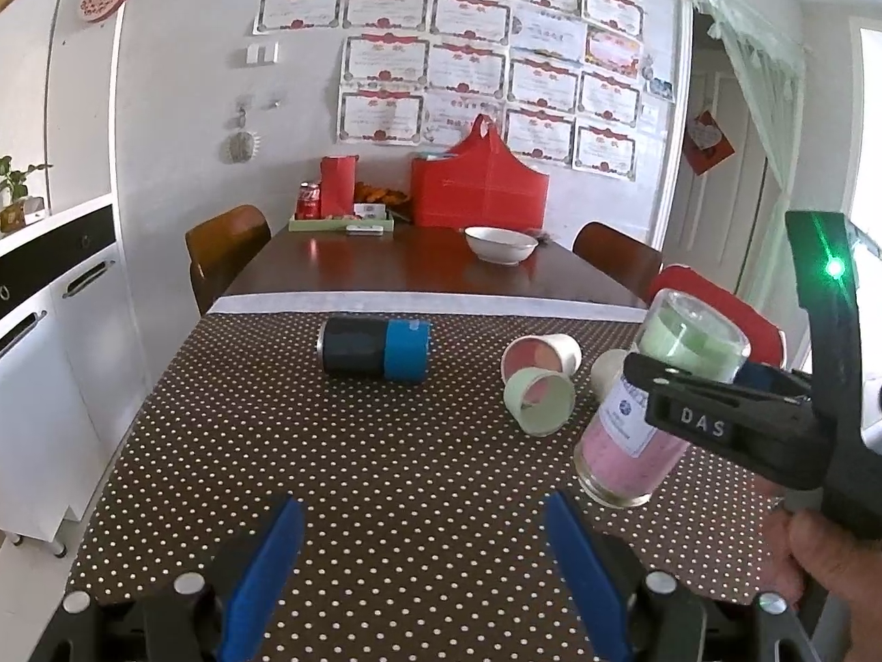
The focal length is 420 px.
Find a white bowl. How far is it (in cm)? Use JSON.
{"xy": [495, 246], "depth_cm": 89.6}
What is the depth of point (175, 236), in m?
1.29
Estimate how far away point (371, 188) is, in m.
1.23
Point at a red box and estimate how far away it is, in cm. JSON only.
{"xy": [480, 187], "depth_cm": 117.2}
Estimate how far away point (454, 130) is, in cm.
124.5
